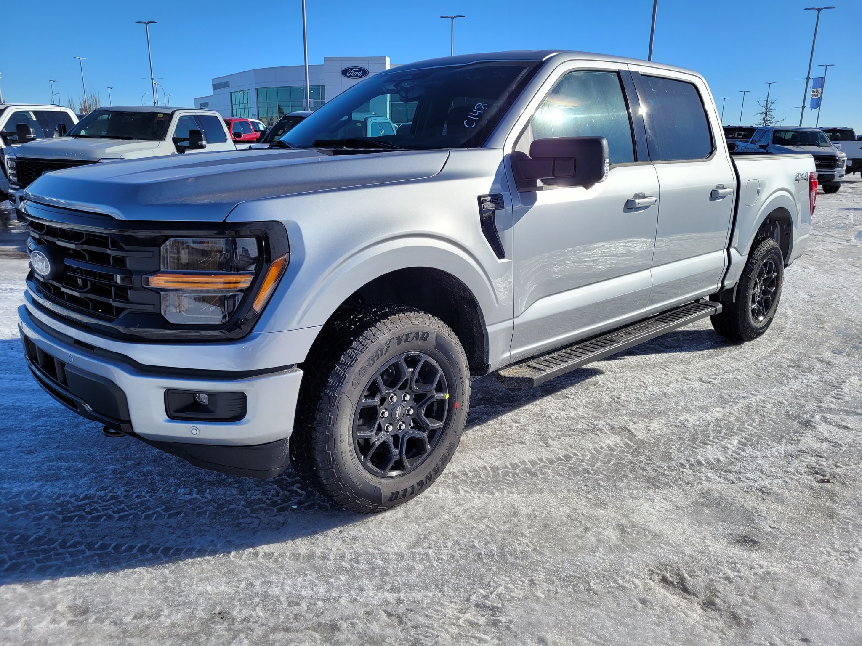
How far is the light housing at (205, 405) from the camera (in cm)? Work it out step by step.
Endpoints: (165, 404), (246, 407)
Actual size ≈ 26.6 cm
Size in the image = √((246 − 165)² + (407 − 404)²) = 81 px
Focal length ≈ 650 px
Depth = focal length × actual size ÷ size in the image = 650 × 26.6 ÷ 81 = 213.5 cm
